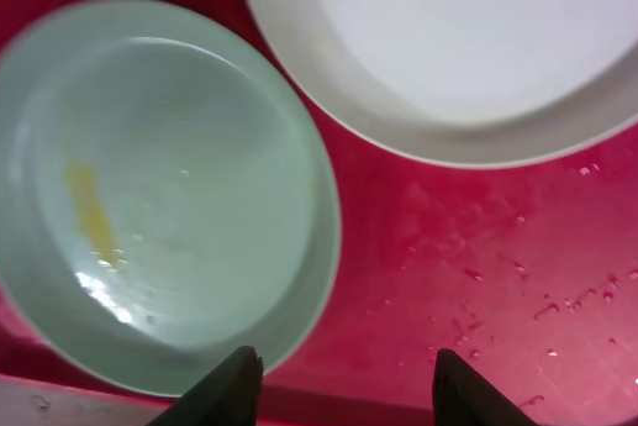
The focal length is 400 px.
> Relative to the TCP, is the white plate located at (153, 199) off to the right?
No.
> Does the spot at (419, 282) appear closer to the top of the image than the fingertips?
Yes.
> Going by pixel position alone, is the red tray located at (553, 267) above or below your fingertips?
Above.
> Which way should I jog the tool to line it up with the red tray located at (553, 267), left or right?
right
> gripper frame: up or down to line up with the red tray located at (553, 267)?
down
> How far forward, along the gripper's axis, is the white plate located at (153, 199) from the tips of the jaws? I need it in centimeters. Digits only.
11.9
